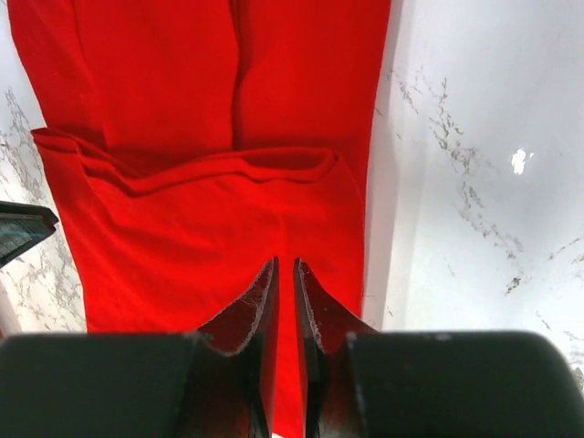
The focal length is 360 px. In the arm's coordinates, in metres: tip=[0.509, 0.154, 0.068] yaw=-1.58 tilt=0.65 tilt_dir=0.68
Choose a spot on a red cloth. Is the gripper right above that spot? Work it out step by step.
Red cloth: at (203, 145)
Going straight down, the gripper lands at: (318, 236)
Offset right in the image ≈ -0.065 m
Offset up in the image ≈ 0.041 m
Image right, in the arm's axes = (cos(yaw), sin(yaw)) = (cos(-1.58), sin(-1.58)) = (-0.009, -1.000)
Image up, in the arm's axes = (-sin(yaw), cos(yaw)) = (1.000, -0.009)
Move = offset right · image right + offset up · image up = -0.065 · (-0.009, -1.000) + 0.041 · (1.000, -0.009) = (0.042, 0.065) m
Goal = tip + move = (0.509, 0.154) + (0.042, 0.065) = (0.551, 0.219) m
Length of the move = √(0.042² + 0.065²) = 0.077 m
Lined up (within 0.02 m)? 0.077 ≥ 0.02, so no
